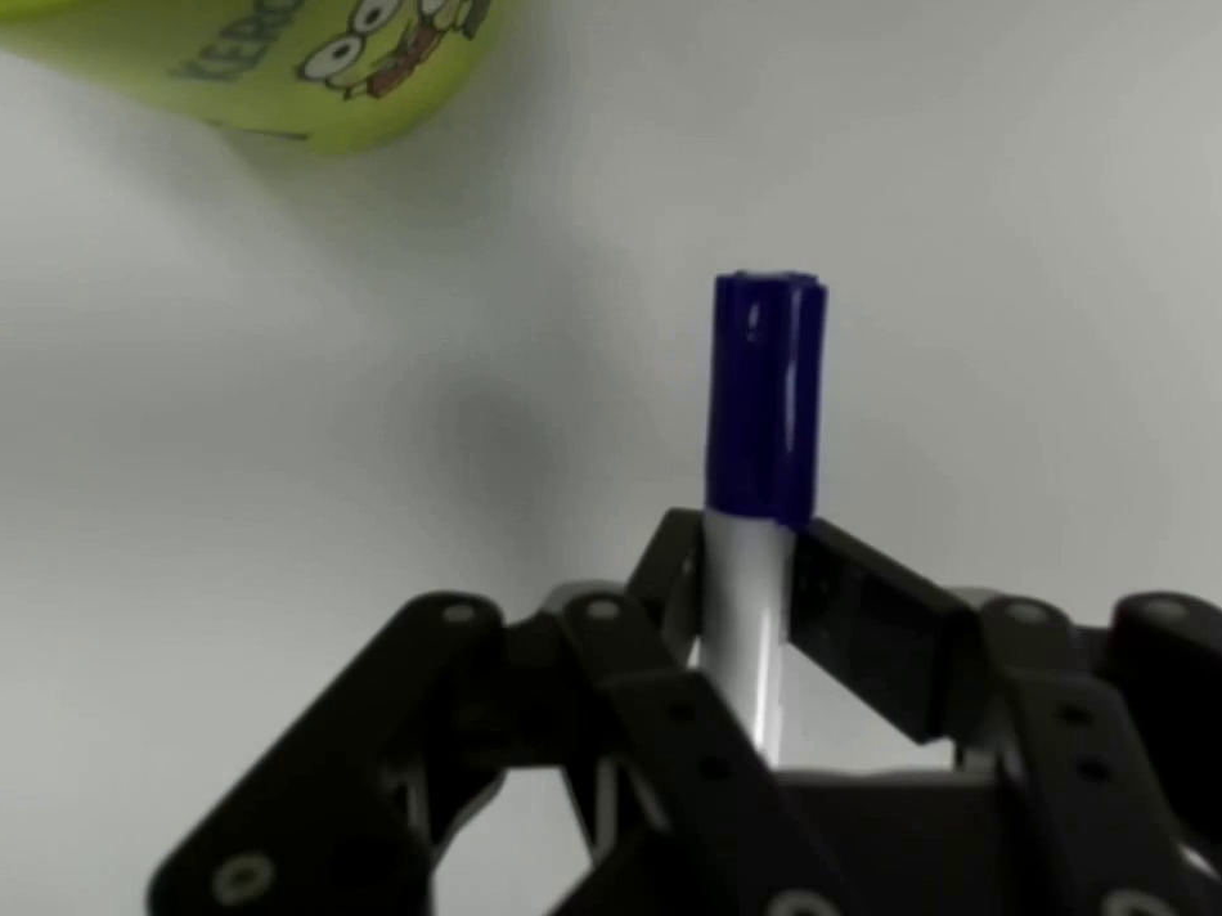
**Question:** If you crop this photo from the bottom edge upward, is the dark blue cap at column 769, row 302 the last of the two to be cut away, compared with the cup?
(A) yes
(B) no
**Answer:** B

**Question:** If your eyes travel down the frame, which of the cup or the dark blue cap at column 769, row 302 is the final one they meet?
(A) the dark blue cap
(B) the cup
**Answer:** A

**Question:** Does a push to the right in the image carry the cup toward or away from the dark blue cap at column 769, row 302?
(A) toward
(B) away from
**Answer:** A

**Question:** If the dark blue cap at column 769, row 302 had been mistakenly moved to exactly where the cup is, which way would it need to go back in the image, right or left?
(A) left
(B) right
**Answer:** B

